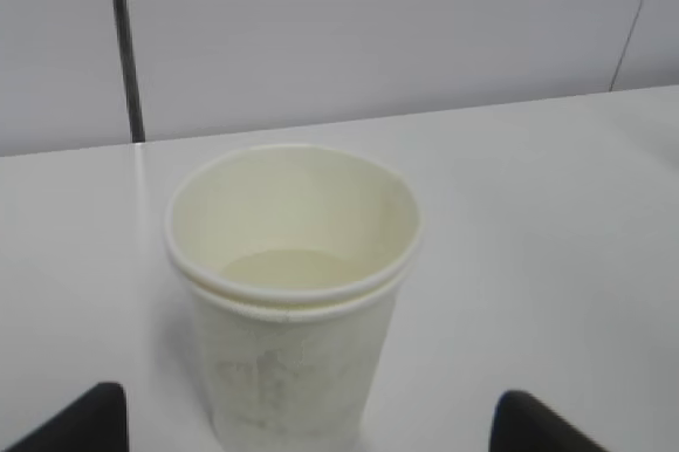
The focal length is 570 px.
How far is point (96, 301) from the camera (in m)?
0.242
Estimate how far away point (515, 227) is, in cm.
30.2
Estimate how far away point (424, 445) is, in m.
0.191
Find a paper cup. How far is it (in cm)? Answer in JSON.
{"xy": [293, 239], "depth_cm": 19.5}
